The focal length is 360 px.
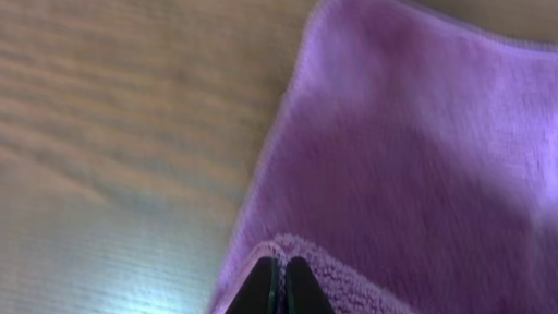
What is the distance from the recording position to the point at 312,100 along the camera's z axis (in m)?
0.19

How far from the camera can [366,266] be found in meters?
0.18

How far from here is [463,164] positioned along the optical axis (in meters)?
0.19

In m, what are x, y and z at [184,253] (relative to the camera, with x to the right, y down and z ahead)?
(-0.047, 0.048, 0.178)

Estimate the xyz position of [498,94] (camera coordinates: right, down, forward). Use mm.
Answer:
(120, -34, 190)

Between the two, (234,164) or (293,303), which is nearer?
(293,303)

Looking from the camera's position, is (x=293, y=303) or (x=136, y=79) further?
(x=136, y=79)

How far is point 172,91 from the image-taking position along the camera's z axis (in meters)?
0.19

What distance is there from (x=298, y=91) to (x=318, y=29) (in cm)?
3.6

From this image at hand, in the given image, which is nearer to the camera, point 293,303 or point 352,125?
point 293,303

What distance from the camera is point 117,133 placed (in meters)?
0.18

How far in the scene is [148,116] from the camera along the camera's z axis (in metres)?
0.18

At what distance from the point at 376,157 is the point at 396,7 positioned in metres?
0.09

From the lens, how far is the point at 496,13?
199mm

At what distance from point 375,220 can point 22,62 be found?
20.2 cm

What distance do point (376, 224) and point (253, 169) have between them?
69 mm

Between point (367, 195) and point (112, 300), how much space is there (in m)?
0.14

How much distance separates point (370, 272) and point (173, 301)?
0.322 feet

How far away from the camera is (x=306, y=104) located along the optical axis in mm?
186

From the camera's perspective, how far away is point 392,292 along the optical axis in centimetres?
17.7

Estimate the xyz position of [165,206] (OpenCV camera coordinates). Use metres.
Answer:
(-0.058, 0.025, 0.180)
